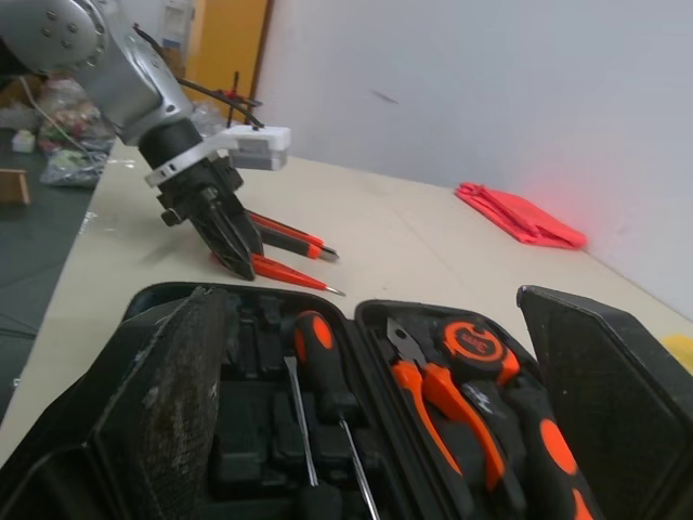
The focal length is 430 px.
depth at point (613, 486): 2.6 in
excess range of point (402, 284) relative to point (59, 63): 6.5 in
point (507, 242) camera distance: 27.5 in
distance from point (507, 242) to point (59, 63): 24.6 in
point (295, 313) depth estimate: 12.4 in
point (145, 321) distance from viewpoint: 2.8 in
